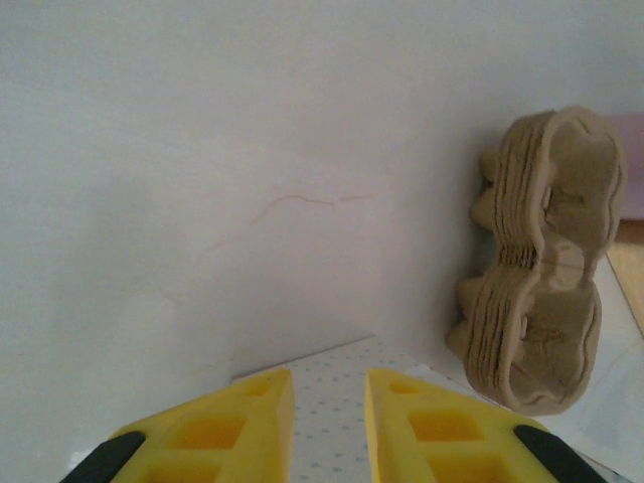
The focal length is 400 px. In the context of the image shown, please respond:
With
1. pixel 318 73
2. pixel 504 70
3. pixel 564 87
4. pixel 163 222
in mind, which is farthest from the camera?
pixel 564 87

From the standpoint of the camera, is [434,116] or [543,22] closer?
[434,116]

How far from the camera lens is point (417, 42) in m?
0.288

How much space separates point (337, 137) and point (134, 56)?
0.127 meters

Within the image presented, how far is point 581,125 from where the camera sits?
0.270 meters

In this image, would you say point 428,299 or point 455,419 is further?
point 428,299

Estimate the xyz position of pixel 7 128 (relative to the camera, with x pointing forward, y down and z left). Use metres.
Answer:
(0.187, -0.054, 0.150)

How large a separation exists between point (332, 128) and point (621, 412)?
49.7 centimetres

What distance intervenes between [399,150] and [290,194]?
9.3 centimetres

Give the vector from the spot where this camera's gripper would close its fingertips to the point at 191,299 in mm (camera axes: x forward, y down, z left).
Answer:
(140, 0, 79)

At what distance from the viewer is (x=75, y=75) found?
0.197 m

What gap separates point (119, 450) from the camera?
59 mm

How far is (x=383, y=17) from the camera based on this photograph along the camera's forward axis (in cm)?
27.4

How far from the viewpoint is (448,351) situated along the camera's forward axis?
332mm

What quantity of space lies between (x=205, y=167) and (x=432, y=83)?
0.597ft

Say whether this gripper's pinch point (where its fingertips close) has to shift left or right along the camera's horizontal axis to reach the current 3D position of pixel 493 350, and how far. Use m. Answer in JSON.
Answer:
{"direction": "right", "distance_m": 0.112}

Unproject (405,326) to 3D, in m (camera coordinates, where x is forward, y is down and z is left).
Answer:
(0.308, 0.067, -0.064)

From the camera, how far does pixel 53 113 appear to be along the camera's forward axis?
7.65 inches

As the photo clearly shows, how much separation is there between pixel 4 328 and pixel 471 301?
0.292 meters

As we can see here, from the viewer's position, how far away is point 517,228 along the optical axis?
0.874 ft

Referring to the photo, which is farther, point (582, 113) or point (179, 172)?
point (582, 113)

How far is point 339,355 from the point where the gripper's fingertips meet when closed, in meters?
0.184

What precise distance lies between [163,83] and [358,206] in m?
0.143

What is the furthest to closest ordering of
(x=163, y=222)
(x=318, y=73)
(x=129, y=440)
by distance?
(x=318, y=73)
(x=163, y=222)
(x=129, y=440)

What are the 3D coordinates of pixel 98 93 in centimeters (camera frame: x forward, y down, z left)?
(20.2, -7.6, 11.6)

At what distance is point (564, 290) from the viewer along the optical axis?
0.921 feet

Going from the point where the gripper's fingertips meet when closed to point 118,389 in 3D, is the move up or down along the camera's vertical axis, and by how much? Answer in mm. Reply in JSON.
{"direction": "down", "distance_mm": 49}
